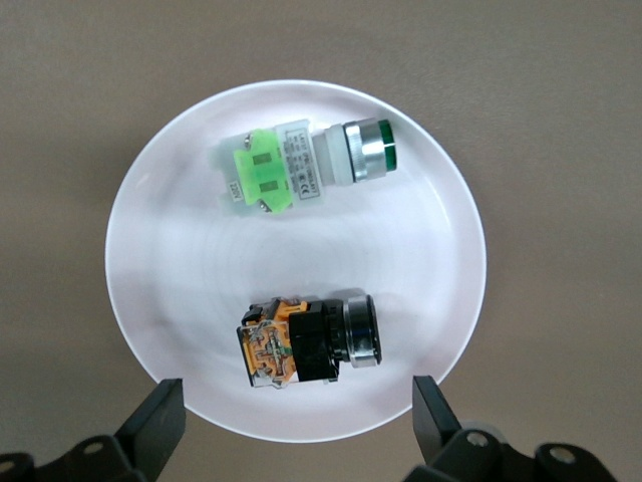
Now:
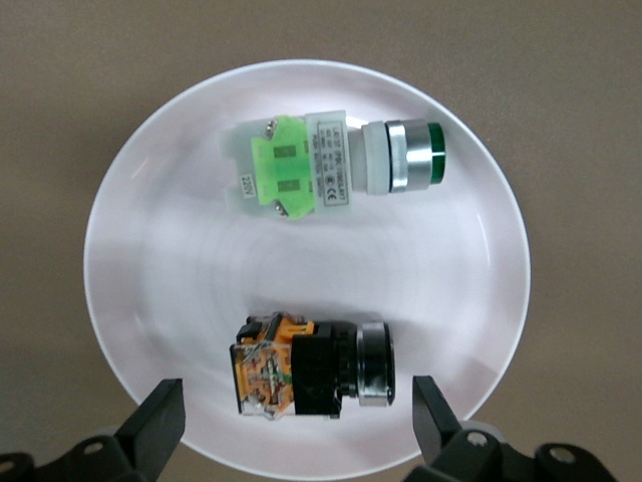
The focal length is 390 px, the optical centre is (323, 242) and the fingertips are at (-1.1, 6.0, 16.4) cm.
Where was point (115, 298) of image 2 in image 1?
[136, 301]
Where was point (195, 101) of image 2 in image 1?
[183, 126]
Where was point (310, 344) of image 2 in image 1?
[304, 319]
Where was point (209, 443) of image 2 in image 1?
[227, 416]
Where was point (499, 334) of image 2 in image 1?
[466, 297]
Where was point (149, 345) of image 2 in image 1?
[169, 339]
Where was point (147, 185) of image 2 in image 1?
[153, 201]
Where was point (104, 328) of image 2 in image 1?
[129, 329]
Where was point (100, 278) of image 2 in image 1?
[121, 285]
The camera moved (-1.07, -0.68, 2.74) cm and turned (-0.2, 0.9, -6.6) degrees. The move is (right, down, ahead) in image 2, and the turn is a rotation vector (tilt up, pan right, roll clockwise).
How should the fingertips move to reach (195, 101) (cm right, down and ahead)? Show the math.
Match in image 1: (183, 126)
Lens distortion: small
With the camera's turn undone = (183, 126) rotated by (0.2, -0.9, 6.6) degrees = (190, 108)
Parallax in y = 108 - 101 = 7 px, too small to triangulate
Depth by eye ≈ 14.5 cm
Right of the camera = (x - centre x) * depth / focal length = (195 - 323) * 14.5 / 390 = -4.8 cm
Down from the camera = (y - centre y) * depth / focal length = (101 - 242) * 14.5 / 390 = -5.2 cm
From the fingertips = (right, down, depth) - fingertips = (-4.8, -5.2, 14.5) - (-1.1, 6.0, 16.4) = (-3.7, -11.2, -1.9) cm
Would the fingertips close on that exact spot? no
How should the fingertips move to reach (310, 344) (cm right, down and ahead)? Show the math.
Match in image 1: (304, 319)
Lens distortion: small
With the camera's turn undone = (304, 319) rotated by (0.2, -0.9, 6.6) degrees = (289, 315)
Parallax in y = 315 - 344 = -29 px
Pixels from centre = 315 - 242 = 73 px
Depth = (focal length * move down - pixels from centre * move ahead) / parallax = (390 * (-0.68) - 73 * 2.74) / (-29) = (-265.2 - 200.02) / (-29) = -465.22 / (-29) = 16.0 cm
Right of the camera = (x - centre x) * depth / focal length = (310 - 323) * 16.0 / 390 = -0.5 cm
Down from the camera = (y - centre y) * depth / focal length = (344 - 242) * 16.0 / 390 = 4.2 cm
From the fingertips = (right, down, depth) - fingertips = (-0.5, 4.2, 16.0) - (-1.1, 6.0, 16.4) = (0.6, -1.8, -0.4) cm
Would the fingertips close on that exact spot? maybe
